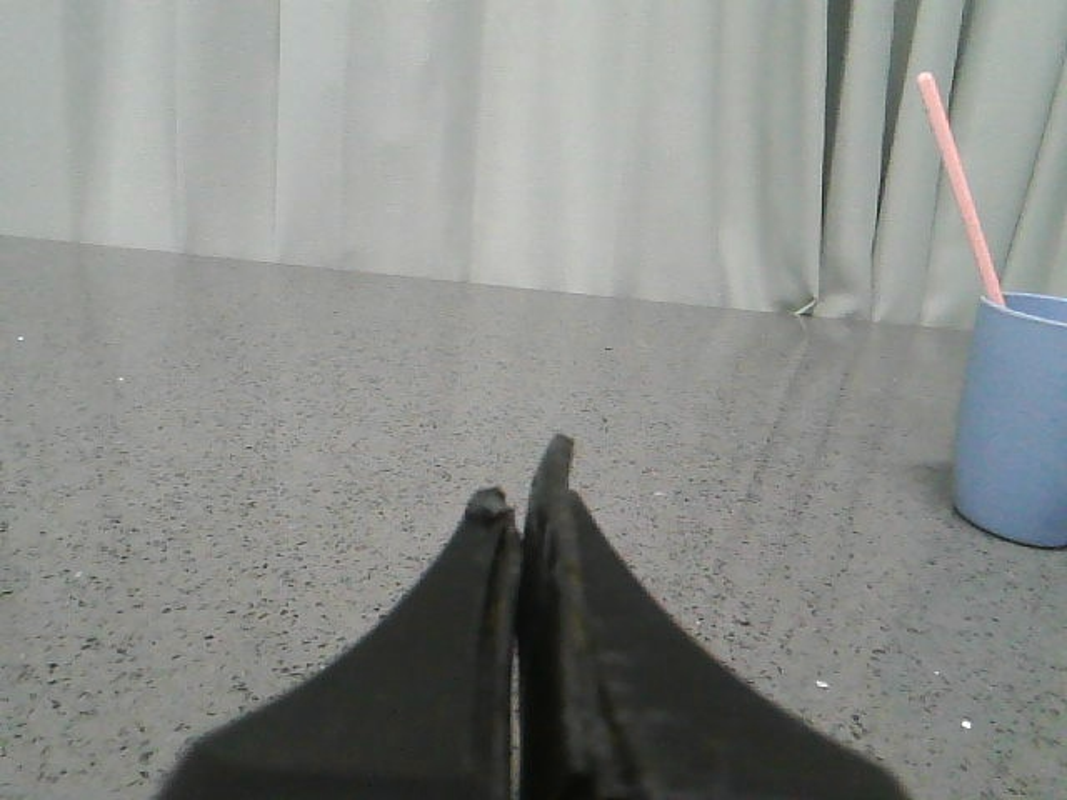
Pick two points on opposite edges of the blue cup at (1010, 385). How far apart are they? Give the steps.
Physical span ≈ 11.8 cm
Opposite edges: (1010, 294), (1010, 539)
Span in the image = 539 − 294 = 245 px
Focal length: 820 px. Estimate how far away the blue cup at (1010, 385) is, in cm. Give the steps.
Distance = focal length × physical span ÷ span in the image = 820 × 11.8 ÷ 245 = 39.5 cm
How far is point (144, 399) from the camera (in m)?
0.442
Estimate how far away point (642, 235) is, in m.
0.788
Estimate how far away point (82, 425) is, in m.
0.402
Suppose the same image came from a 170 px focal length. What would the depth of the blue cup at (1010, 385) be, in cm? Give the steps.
Distance = focal length × physical span ÷ span in the image = 170 × 11.8 ÷ 245 = 8.2 cm
